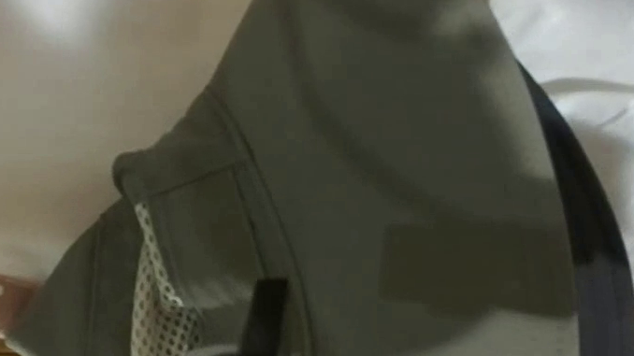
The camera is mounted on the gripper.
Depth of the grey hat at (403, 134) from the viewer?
18.8 centimeters
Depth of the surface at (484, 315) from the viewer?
18.0 centimeters
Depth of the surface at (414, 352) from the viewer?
18.7 centimeters
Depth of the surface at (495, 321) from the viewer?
17.9 centimeters
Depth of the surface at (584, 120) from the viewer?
22.2 centimeters
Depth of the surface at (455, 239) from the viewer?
18.4 centimeters
